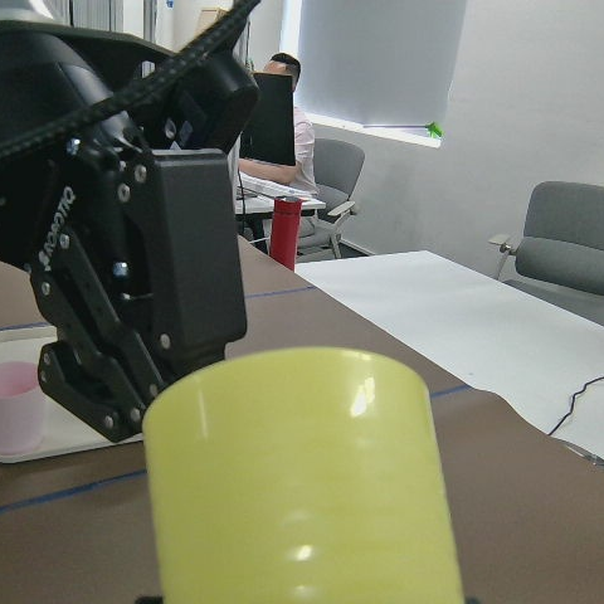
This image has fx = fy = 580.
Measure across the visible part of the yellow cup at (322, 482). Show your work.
Real size ≈ 7.0 cm
Edges: (153, 501), (439, 469)
Apparent size = √((439 − 153)² + (501 − 469)²) = 288 px
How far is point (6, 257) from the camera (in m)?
0.238
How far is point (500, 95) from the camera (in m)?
2.824
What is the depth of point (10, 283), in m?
1.059
